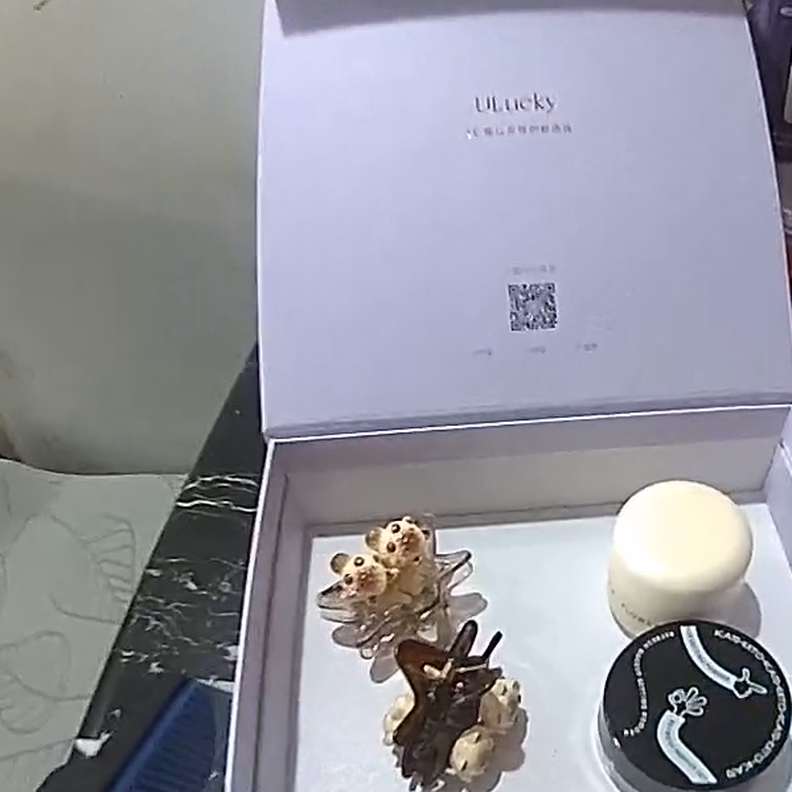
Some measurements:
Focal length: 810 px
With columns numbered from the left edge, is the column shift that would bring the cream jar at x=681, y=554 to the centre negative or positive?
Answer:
negative
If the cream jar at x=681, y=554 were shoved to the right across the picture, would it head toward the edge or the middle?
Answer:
the edge
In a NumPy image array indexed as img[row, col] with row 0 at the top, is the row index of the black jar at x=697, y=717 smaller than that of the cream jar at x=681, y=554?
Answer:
no
